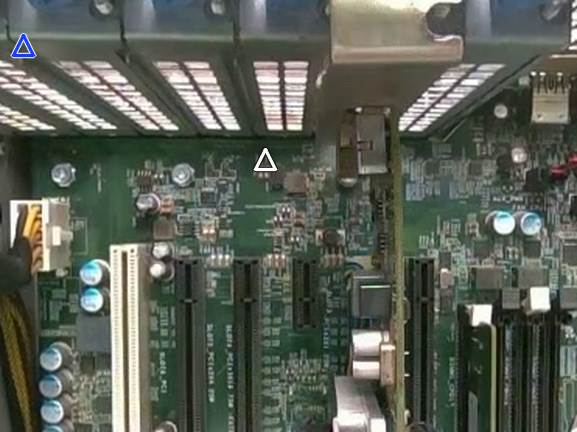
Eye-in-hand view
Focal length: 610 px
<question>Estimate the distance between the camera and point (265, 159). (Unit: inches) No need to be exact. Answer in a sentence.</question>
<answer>The photo places point (265, 159) at a depth of 9 inches.</answer>
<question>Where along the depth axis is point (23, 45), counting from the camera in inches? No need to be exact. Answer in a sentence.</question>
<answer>In this image, the depth of point (23, 45) is roughly 5 inches.</answer>
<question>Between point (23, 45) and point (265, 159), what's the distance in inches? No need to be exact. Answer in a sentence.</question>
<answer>Measured point to point, point (23, 45) and point (265, 159) are 4 inches apart.</answer>
